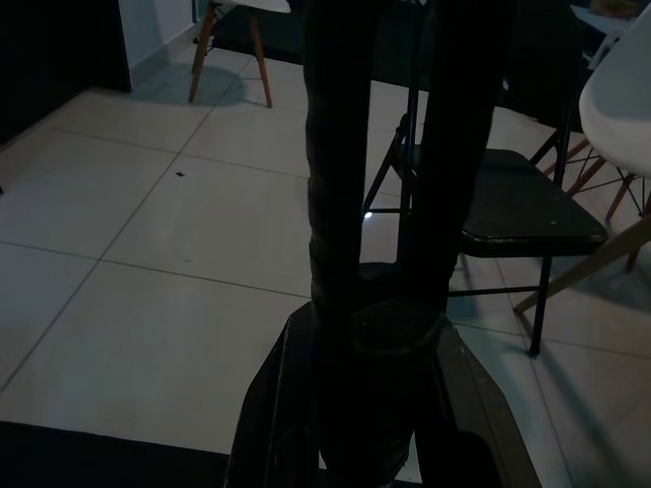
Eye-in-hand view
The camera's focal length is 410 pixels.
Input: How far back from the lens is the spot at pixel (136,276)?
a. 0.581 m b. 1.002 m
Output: b
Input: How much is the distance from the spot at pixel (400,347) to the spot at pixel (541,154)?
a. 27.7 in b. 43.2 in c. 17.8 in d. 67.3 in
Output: b
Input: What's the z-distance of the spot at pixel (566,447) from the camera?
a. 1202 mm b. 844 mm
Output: b
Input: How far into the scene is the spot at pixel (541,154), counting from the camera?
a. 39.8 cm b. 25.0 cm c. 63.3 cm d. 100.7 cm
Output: d
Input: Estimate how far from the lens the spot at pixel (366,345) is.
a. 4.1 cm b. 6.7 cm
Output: b
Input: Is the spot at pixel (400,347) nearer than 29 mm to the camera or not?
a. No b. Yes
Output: a
